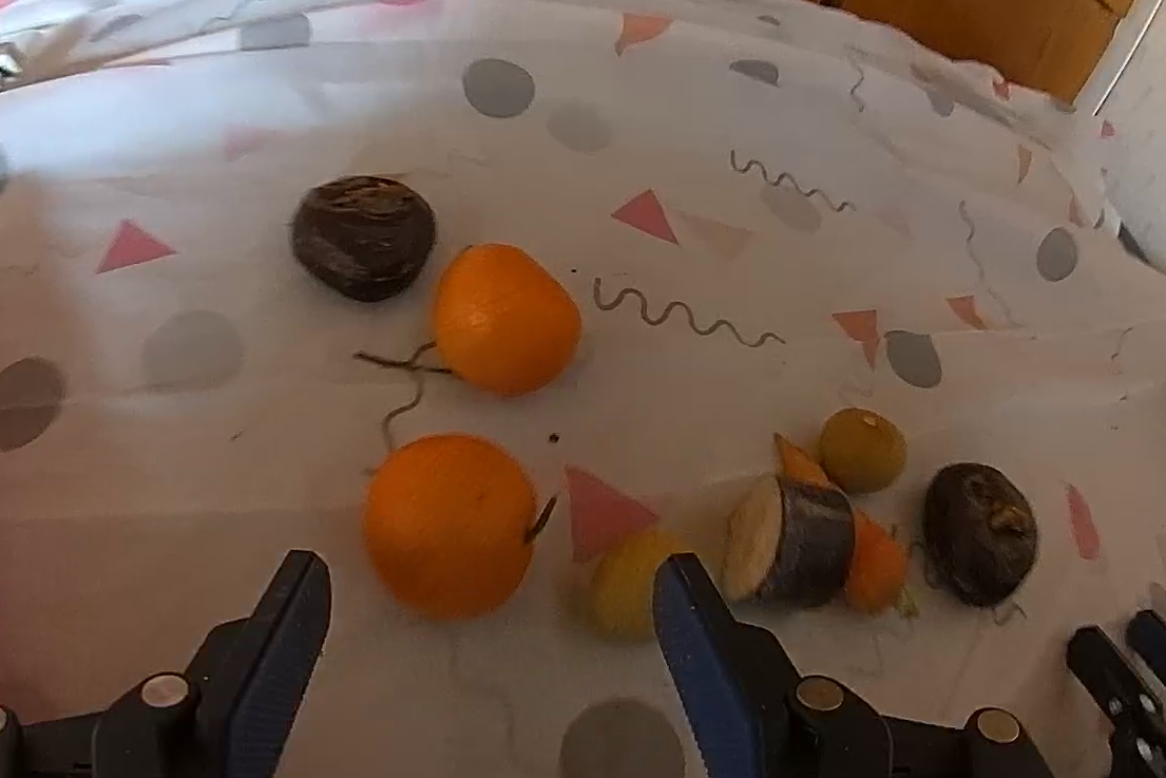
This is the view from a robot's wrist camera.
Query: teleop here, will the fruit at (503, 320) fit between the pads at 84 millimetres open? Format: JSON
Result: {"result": true}
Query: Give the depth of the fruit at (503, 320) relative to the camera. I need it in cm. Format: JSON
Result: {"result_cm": 15.5}
